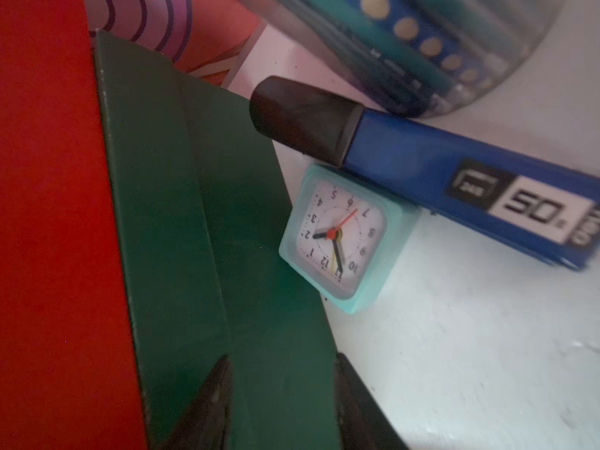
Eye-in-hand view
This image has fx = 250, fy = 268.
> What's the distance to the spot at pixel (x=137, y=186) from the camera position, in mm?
110 mm.
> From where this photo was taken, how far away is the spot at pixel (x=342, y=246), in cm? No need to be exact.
14 cm.
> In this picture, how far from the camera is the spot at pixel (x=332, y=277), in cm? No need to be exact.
14 cm.
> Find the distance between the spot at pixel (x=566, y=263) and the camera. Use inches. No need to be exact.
3 in.
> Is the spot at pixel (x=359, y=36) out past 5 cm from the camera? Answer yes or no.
Yes.
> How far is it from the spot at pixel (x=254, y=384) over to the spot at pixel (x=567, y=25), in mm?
186 mm.
